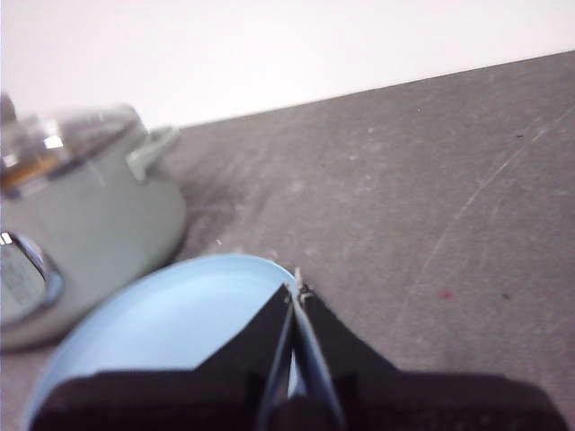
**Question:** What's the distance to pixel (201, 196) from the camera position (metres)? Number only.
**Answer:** 0.545

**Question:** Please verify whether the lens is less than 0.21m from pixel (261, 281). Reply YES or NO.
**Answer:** NO

